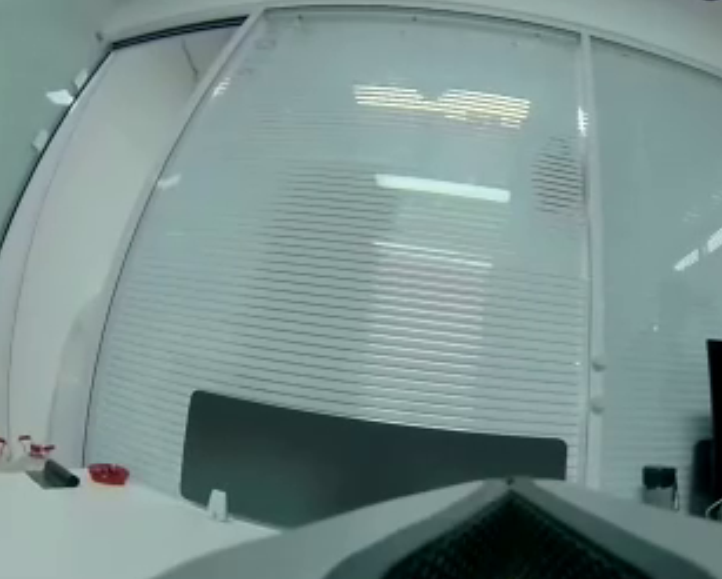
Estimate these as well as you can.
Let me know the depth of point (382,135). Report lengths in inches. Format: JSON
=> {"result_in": 37.3}
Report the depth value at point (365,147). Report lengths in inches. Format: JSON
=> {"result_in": 37.1}
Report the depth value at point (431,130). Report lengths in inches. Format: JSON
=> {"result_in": 36.3}
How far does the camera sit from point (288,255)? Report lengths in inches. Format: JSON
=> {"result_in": 34.4}
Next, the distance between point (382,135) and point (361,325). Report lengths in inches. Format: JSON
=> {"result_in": 20.7}
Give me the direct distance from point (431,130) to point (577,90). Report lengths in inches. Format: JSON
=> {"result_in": 19.9}
